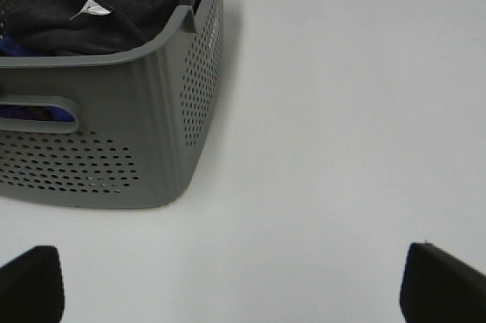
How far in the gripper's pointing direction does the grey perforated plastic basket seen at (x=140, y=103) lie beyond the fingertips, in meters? It's 0.205 meters.
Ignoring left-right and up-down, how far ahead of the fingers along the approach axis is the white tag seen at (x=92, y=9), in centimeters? 34.2 centimeters ahead.
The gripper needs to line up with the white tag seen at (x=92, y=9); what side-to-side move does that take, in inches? Something like 5.1 inches left.
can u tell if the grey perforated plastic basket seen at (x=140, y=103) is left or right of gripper I'm going with left.
